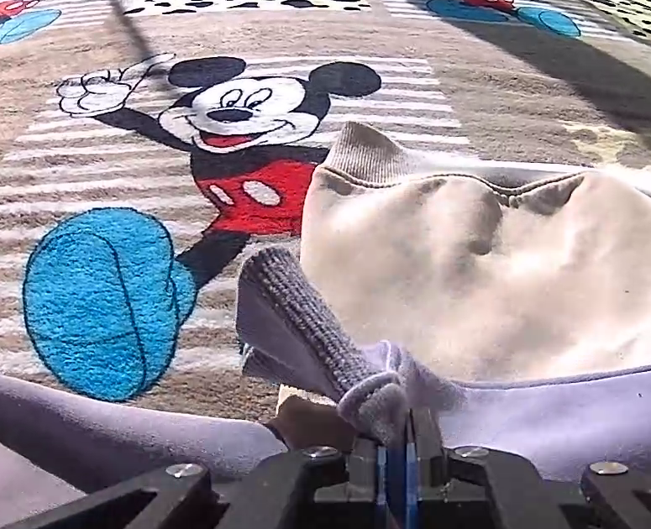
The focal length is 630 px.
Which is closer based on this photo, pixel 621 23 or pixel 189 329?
pixel 189 329

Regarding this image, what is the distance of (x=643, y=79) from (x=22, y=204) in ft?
1.75

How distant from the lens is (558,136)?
41.2 cm

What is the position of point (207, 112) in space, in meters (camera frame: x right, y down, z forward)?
(-0.081, -0.102, 0.411)

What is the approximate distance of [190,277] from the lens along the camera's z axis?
275mm

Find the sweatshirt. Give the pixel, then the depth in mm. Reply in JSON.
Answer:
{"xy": [600, 274], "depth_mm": 269}

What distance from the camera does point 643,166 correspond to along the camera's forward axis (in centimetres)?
39.2

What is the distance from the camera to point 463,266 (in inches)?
10.60

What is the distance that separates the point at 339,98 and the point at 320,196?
0.15m

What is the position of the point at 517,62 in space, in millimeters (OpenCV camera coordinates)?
(167, -181, 518)

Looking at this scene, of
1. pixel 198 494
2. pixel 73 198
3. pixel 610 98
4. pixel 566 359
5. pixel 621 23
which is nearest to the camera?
pixel 198 494

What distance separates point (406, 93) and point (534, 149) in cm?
10.5

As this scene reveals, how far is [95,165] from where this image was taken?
35.5 cm

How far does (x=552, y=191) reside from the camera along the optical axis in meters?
0.32

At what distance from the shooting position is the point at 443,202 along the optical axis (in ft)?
0.98

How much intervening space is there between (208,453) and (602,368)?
0.15 meters

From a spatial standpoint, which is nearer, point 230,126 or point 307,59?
point 230,126

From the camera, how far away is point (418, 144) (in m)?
0.38
